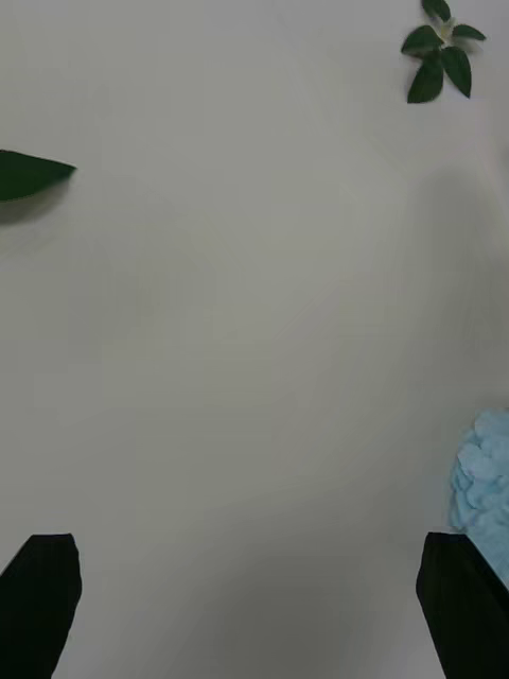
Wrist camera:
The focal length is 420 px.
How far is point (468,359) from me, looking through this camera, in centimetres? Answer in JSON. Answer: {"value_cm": 38.0}
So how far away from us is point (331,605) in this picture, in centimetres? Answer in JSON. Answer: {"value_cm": 28.7}
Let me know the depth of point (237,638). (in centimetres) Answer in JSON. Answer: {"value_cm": 26.0}
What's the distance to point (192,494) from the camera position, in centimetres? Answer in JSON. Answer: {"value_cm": 26.8}
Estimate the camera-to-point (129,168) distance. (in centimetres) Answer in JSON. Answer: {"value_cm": 29.6}
